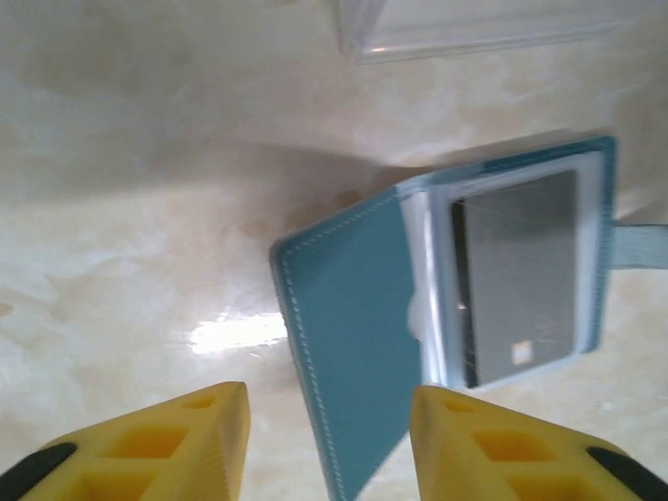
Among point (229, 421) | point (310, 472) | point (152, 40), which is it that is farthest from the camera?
point (310, 472)

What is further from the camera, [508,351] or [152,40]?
[508,351]

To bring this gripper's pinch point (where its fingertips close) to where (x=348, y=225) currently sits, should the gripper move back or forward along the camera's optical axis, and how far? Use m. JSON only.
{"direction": "forward", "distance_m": 0.036}

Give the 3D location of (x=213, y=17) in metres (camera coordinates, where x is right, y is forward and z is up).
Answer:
(-0.035, 0.126, 0.073)

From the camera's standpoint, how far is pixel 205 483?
0.06m

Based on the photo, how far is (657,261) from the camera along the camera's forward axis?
195mm

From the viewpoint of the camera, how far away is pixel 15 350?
0.15 m

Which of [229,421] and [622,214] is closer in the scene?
[229,421]

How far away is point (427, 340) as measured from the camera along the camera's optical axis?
16.6 cm

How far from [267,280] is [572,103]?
13.8 cm

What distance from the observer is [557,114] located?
16.0cm

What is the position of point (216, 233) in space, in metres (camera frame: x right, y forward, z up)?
(-0.040, 0.150, 0.008)

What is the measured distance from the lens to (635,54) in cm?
15.8

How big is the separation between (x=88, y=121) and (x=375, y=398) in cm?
13.5

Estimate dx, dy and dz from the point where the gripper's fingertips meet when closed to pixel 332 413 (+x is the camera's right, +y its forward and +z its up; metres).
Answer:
(0.001, 0.042, -0.019)

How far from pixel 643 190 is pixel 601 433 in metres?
0.14

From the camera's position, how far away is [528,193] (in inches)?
6.10

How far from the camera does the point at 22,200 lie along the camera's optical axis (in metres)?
0.13

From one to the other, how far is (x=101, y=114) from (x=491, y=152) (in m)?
0.14

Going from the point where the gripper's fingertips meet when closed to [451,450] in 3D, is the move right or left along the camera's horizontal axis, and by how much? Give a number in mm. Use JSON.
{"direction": "right", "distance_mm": 19}

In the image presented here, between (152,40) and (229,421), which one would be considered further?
(152,40)

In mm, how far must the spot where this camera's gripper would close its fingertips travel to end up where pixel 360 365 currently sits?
50

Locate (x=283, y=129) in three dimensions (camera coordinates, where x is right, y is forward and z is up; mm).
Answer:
(-15, 142, 43)

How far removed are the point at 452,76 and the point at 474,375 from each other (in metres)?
0.12

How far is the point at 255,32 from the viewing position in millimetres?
130

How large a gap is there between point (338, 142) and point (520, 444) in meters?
0.11

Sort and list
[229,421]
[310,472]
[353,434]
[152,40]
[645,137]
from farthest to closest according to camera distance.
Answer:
[310,472] > [645,137] > [353,434] > [152,40] > [229,421]
